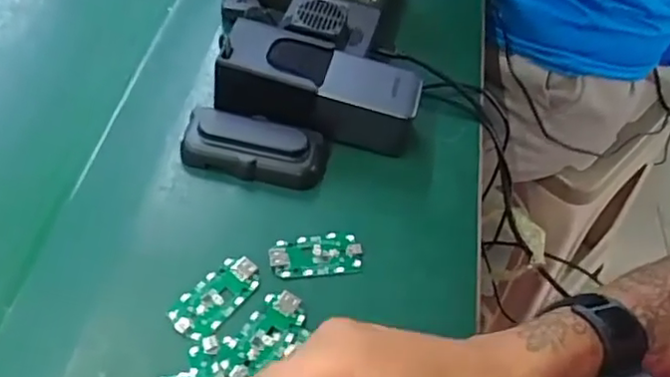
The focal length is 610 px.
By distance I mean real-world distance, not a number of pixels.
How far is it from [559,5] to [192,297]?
53.3cm

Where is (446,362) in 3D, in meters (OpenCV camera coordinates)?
(0.047, 0.074, 0.261)

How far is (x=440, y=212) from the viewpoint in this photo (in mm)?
463

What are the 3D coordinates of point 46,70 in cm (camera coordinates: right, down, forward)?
(-27.5, -11.3, 58.4)

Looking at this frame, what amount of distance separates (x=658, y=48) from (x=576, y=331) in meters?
0.532

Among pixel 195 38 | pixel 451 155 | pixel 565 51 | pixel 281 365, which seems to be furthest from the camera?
pixel 565 51

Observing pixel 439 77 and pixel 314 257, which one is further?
pixel 439 77

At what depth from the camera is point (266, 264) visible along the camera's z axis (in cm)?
42.5

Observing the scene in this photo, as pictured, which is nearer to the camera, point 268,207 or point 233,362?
point 233,362

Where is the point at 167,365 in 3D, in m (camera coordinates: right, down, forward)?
(-0.102, 0.108, 0.373)

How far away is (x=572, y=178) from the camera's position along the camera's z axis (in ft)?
2.730

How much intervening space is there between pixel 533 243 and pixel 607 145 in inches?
11.88

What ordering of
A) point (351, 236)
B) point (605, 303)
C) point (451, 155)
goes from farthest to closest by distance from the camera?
1. point (451, 155)
2. point (351, 236)
3. point (605, 303)

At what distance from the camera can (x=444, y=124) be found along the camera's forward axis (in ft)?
1.717

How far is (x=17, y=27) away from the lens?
0.573 meters

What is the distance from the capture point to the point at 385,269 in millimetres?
438

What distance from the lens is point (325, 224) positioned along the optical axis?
1.462 ft

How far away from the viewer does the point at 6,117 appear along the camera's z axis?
523mm

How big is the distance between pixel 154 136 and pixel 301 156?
0.391 feet

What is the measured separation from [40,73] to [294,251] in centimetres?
32.4

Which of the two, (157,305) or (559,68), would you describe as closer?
(157,305)

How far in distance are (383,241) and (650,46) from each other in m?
0.471

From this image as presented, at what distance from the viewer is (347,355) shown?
251mm
